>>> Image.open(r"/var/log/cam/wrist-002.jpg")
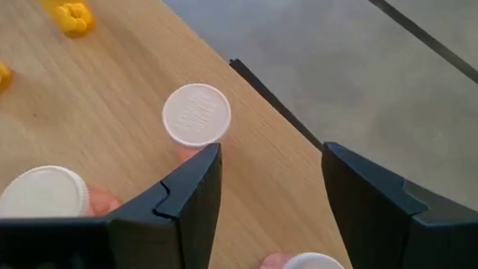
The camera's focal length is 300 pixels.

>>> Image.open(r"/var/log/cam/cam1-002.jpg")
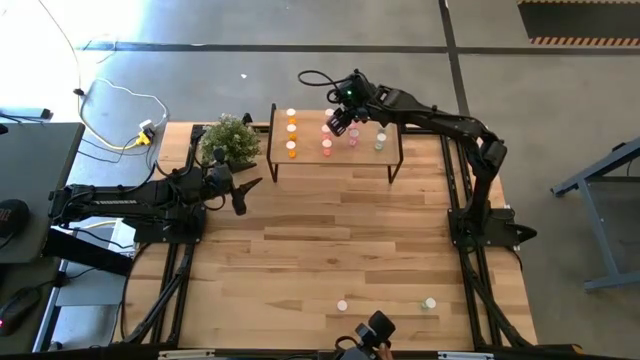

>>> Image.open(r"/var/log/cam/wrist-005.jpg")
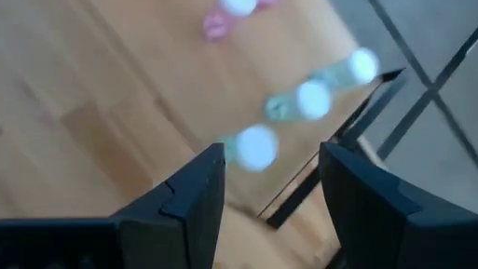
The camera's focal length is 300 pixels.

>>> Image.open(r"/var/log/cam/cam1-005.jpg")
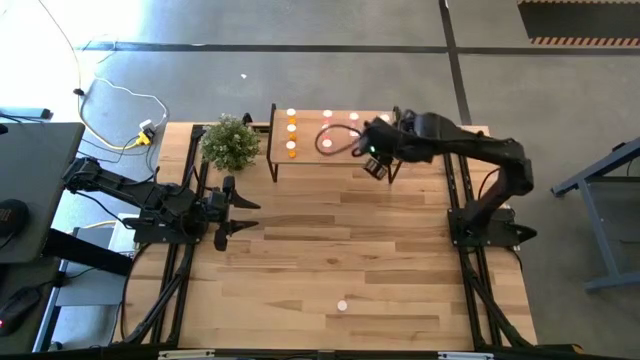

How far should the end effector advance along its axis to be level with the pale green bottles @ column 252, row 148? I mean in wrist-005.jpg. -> Something like 7.5 cm.
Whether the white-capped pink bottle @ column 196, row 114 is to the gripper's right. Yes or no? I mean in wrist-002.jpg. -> no
